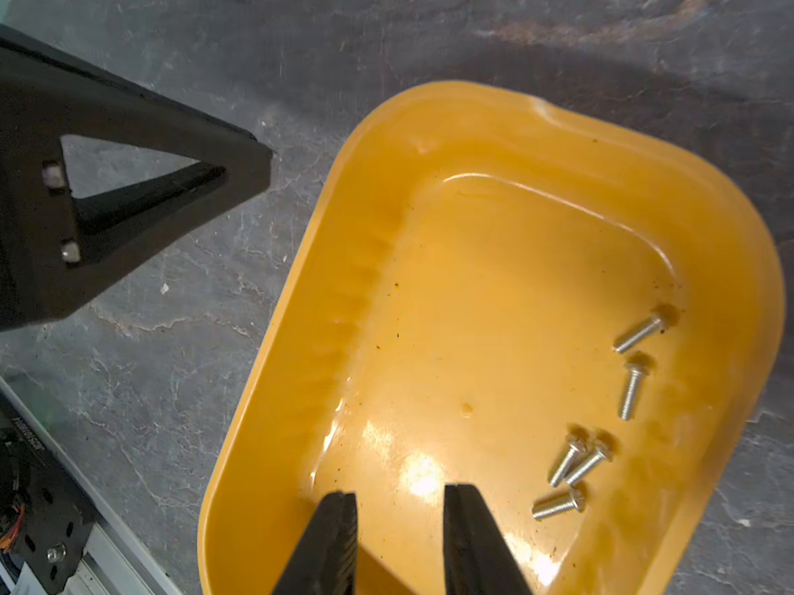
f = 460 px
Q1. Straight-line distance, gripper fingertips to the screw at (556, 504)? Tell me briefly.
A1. The gap is 14.2 centimetres.

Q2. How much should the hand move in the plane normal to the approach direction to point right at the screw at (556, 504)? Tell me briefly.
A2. You'd move 7.0 centimetres to the right and 9.5 centimetres down.

